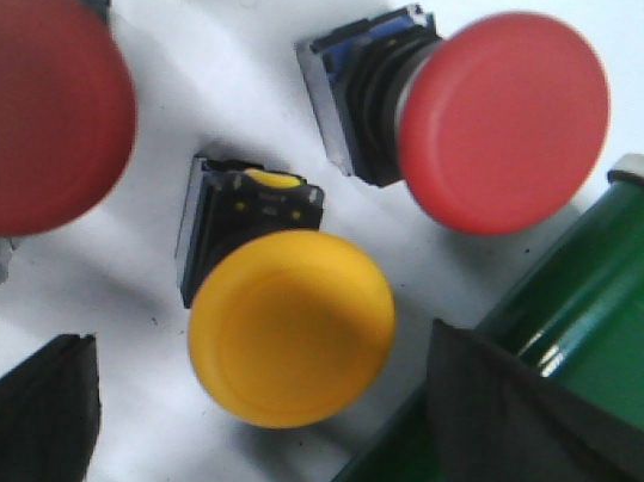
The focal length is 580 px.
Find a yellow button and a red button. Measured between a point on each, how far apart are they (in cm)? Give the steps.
Yellow button: pixel (292, 321), depth ≈ 10.3 cm
Red button: pixel (507, 112), depth ≈ 9.9 cm
Offset in the image plane ≈ 5.0 cm
Depth offset = 10.3 − 9.9 = 0.4 cm
Total distance = √(offset in the image plane² + depth offset²) = √(5.0² + 0.4²) = 5.0 cm
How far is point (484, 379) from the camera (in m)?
0.097
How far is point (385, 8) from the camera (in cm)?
16.3
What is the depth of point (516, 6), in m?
0.171
